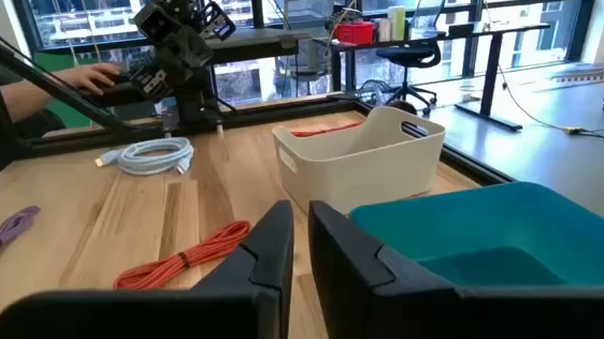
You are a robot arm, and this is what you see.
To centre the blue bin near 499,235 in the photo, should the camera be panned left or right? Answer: Right.
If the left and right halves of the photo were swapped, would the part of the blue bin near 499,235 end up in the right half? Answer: No.
